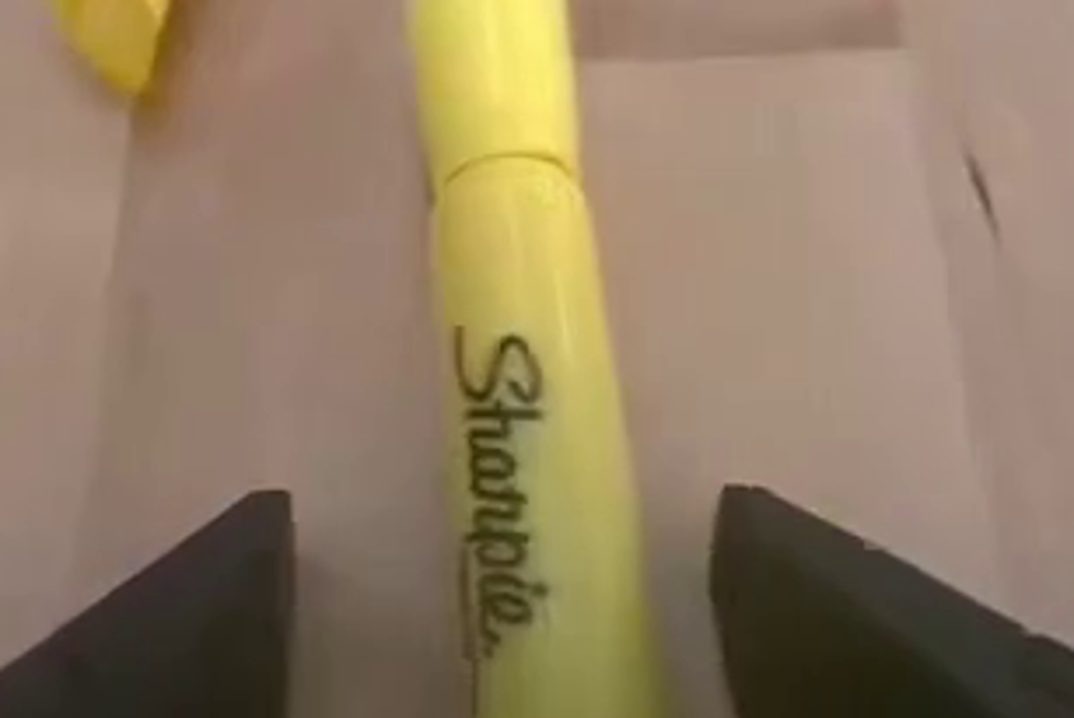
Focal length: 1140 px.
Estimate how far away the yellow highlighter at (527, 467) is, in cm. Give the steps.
Actual span: about 1.6 cm
Opposite edges: (452, 473), (630, 459)
Span in pixels = sqrt((630 - 452)^2 + (473 - 459)^2) = 179 px
Distance = focal length * actual span / span in pixels = 1140 * 1.6 / 179 = 10.2 cm
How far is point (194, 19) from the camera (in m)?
0.142
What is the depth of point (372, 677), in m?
0.109
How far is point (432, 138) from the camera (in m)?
0.118
